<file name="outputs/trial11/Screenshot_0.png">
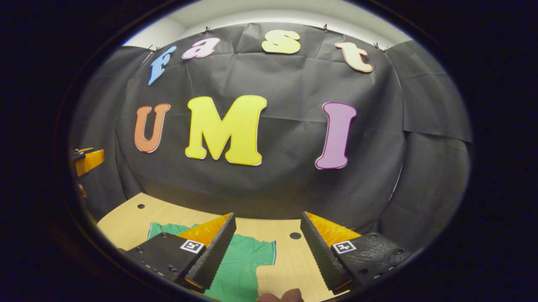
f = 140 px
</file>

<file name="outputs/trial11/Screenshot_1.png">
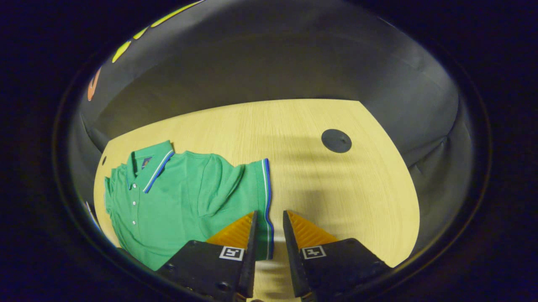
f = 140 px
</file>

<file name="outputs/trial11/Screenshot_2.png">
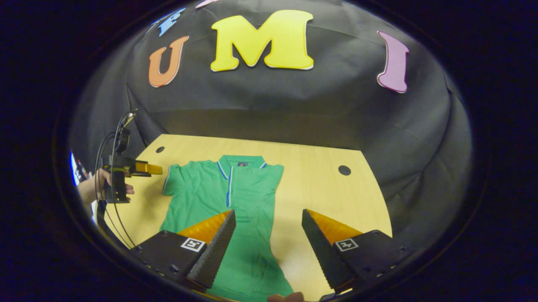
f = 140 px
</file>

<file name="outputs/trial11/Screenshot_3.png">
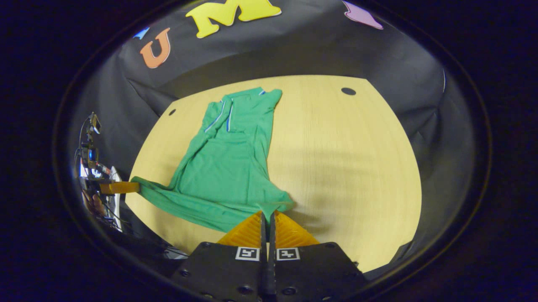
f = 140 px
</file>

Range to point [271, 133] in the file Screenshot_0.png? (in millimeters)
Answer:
513 millimetres
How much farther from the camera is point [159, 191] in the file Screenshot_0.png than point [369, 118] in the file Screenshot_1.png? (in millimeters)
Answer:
303 millimetres
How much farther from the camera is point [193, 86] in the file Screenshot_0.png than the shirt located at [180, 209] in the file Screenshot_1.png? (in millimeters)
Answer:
354 millimetres
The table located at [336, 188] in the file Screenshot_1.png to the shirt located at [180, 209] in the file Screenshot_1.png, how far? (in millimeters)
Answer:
215 millimetres
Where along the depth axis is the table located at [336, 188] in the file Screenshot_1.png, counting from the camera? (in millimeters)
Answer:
156 millimetres
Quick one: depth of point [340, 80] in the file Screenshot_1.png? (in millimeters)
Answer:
222 millimetres
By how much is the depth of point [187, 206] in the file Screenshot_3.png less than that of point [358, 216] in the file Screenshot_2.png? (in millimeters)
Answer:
47 millimetres
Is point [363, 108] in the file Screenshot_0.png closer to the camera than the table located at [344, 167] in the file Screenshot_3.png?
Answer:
nope
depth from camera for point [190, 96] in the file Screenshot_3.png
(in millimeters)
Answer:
612 millimetres
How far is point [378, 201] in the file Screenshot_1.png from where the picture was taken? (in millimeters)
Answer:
133 millimetres
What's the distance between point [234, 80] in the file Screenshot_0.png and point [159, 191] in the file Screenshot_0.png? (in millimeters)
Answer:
761 millimetres
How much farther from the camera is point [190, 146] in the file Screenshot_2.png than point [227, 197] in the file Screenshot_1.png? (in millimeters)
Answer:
390 millimetres
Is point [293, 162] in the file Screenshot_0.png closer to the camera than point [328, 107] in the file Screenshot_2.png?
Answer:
nope
